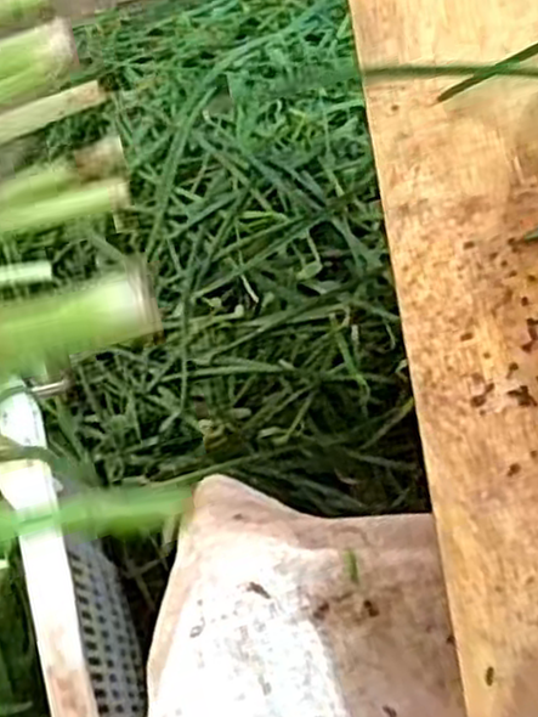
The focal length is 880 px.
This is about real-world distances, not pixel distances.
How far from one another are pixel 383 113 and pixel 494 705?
1.029 ft

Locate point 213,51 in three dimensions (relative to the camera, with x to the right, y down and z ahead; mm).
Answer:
(-68, -369, 1036)

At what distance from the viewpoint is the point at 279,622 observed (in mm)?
464

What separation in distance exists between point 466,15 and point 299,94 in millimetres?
452

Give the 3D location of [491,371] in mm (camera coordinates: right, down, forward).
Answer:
(112, 6, 439)

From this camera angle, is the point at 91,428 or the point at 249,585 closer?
the point at 249,585

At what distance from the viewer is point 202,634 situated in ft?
1.514

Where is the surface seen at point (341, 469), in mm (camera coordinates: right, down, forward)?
(67, 98, 804)

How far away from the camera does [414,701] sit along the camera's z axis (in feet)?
1.457

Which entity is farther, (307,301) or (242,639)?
(307,301)

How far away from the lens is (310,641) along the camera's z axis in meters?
0.460

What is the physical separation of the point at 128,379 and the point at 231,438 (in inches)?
5.74

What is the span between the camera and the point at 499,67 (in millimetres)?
486

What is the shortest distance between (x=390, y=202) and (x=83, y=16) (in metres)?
0.910

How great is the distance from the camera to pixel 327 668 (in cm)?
45.3

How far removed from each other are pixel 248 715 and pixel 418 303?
0.704 feet

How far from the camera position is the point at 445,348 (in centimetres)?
44.8

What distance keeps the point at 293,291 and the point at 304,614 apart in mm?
412

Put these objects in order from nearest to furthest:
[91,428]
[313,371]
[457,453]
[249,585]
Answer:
[457,453]
[249,585]
[313,371]
[91,428]

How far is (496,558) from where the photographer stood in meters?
0.410

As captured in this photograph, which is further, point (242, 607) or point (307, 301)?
point (307, 301)

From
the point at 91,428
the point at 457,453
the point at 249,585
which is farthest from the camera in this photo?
the point at 91,428

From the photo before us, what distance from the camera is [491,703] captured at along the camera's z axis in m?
0.391
